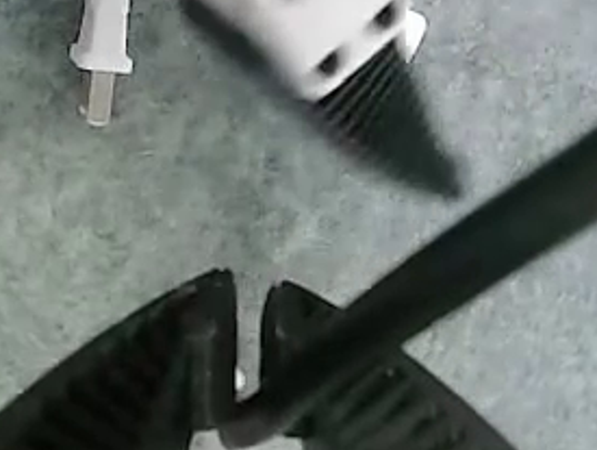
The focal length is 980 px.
Tell me whether the surface at (x=98, y=179) is closer to the camera than the surface at (x=528, y=381).
yes
camera to the surface at (x=550, y=279) distance pls
No need to be exact. Reply in plain English.
About 15 in.
How far back from the lens is the surface at (x=129, y=305)? No need to be exact. Reply in plain English.
12 in or so.
please estimate depth for the surface at (x=383, y=433)
No need to be exact. Reply in plain English.
4 in.
